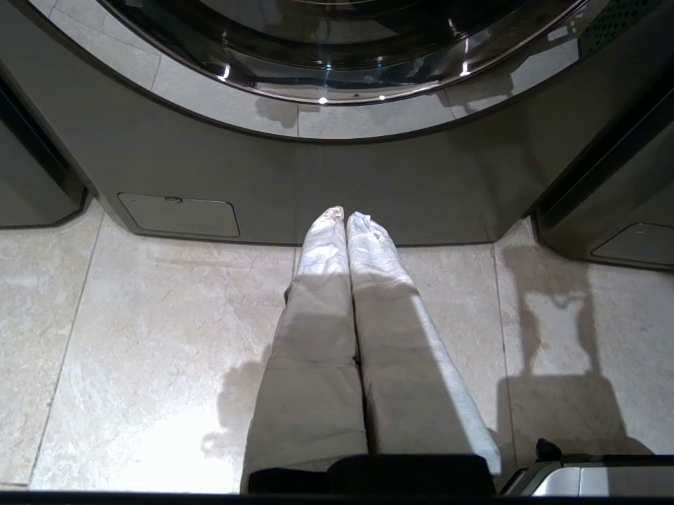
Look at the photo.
pixel 10,459 distance from viewpoint	62.8 centimetres
pixel 4,470 camera distance	62.1 centimetres
distance camera to pixel 605,36	40.2 centimetres
which farther pixel 152,270 or pixel 527,40	pixel 152,270
closer to camera (pixel 190,152 vs pixel 173,332)	pixel 190,152
est. distance pixel 605,36 to pixel 190,152	41.3 centimetres
